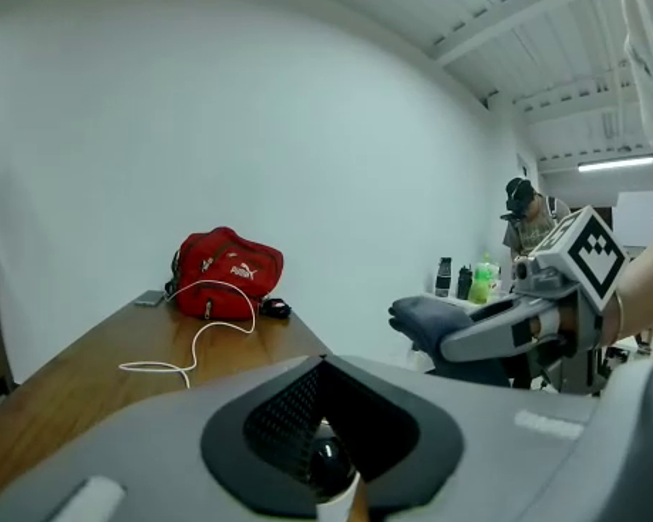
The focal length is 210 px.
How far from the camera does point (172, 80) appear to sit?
0.66 metres

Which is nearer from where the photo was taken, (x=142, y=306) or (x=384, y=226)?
(x=142, y=306)

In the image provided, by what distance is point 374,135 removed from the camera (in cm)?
111.9

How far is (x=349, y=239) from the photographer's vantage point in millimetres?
1094

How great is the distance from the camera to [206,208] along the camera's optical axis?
798mm

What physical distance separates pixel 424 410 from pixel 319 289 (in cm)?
99.2

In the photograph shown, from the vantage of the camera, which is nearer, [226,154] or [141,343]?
[141,343]

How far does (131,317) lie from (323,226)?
84.3cm

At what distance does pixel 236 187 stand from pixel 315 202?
0.36 m

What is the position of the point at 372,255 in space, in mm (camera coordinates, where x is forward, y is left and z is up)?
(1165, -249, 31)

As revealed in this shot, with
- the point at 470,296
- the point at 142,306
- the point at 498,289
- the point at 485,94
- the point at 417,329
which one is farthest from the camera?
the point at 485,94

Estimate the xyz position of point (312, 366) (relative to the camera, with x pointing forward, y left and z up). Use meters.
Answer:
(0.100, 0.007, -0.052)

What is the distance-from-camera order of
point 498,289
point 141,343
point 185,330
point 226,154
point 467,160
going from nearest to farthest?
point 141,343 < point 185,330 < point 226,154 < point 498,289 < point 467,160

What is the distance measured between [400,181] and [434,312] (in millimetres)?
1204

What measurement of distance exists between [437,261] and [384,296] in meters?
0.51

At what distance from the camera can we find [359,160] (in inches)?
42.76

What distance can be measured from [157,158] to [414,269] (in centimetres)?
148.4

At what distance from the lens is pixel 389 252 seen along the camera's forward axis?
3.991 feet

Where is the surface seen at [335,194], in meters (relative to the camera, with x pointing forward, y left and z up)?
(1.041, -0.044, 0.333)

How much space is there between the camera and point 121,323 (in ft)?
1.37

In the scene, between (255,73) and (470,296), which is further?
(470,296)

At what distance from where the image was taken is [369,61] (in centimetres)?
107.6

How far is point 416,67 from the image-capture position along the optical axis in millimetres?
1258
